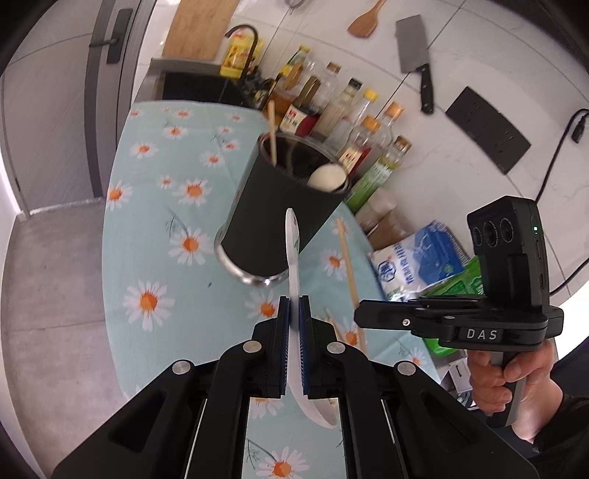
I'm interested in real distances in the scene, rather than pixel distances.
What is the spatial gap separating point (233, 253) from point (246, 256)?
2.0 centimetres

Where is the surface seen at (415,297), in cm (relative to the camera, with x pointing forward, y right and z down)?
(39.6, 23.4, 10.1)

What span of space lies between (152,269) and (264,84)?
0.80 m

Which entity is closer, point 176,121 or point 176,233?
point 176,233

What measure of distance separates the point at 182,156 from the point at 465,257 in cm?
55.8

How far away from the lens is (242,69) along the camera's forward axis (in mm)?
780

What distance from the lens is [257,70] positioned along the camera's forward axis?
0.82 metres

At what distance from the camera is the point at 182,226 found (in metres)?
0.29

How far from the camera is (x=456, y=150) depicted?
1.089ft

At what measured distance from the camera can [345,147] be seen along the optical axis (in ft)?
1.40

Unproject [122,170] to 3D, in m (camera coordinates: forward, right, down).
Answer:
(0.289, -0.296, -0.130)

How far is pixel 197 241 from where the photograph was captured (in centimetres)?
29.0

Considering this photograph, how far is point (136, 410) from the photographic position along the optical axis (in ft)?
0.14

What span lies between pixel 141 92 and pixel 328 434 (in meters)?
0.92

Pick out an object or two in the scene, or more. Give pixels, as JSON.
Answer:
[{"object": "white spoon", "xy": [293, 254]}, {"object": "black cup", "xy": [280, 221]}]

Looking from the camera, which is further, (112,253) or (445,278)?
(445,278)

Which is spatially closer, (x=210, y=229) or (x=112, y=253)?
(x=112, y=253)

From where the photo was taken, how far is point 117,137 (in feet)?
2.67
